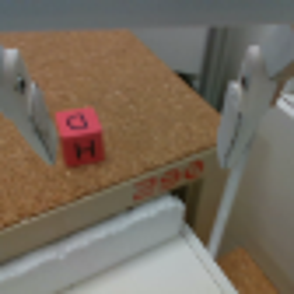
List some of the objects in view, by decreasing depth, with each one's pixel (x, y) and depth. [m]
- white open drawer: [180, 264], 0.390 m
- red letter cube: [78, 131], 0.314 m

